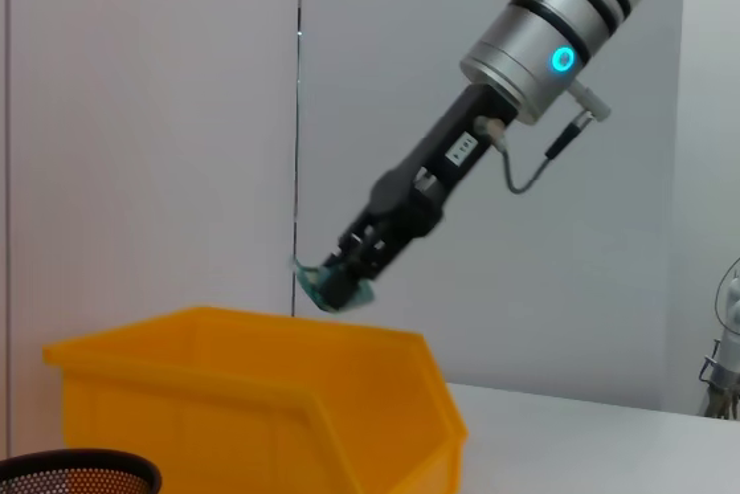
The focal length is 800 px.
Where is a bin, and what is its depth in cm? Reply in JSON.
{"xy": [266, 415], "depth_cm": 42.0}
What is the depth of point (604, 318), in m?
0.83
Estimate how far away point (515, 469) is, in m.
0.62
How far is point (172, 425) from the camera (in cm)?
44.6
